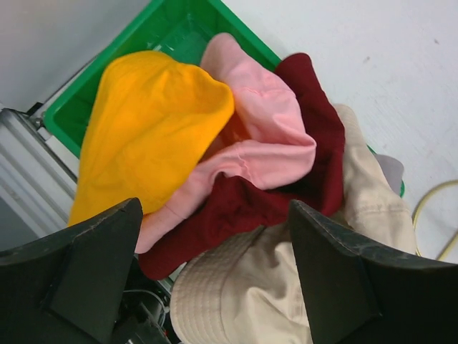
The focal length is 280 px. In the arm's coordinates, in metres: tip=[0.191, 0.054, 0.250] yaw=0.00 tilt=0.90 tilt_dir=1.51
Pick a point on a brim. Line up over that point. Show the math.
Brim: at (197, 287)
Where the gripper would land: (211, 197)
Error right in the image ≈ -0.012 m
Error up in the image ≈ -0.089 m
Image right, in the arm's axes = (cos(yaw), sin(yaw)) = (cos(0.00), sin(0.00)) = (1.000, 0.000)
Image up, in the arm's axes = (-sin(yaw), cos(yaw)) = (0.000, 1.000)
Move = error right × image right + error up × image up = -0.012 × (1.000, 0.000) + (-0.089) × (0.000, 1.000) = (-0.012, -0.089) m
New position = tip + move = (0.191, 0.054) + (-0.012, -0.089) = (0.179, -0.035) m
Distance to move = √((-0.012)² + (-0.089)²) = 0.090 m
Lined up before the move (within 0.02 m)? 0.090 ≥ 0.02, so no
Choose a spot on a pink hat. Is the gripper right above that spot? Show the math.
Pink hat: at (265, 147)
Where the gripper would land: (211, 197)
Error right in the image ≈ 0.044 m
Error up in the image ≈ 0.040 m
Image right, in the arm's axes = (cos(yaw), sin(yaw)) = (cos(0.00), sin(0.00)) = (1.000, 0.000)
Image up, in the arm's axes = (-sin(yaw), cos(yaw)) = (0.000, 1.000)
Move = error right × image right + error up × image up = 0.044 × (1.000, 0.000) + 0.040 × (0.000, 1.000) = (0.044, 0.040) m
New position = tip + move = (0.191, 0.054) + (0.044, 0.040) = (0.235, 0.094) m
Distance to move = √(0.044² + 0.040²) = 0.059 m
Lined up (within 0.02 m)? 0.059 ≥ 0.02, so no
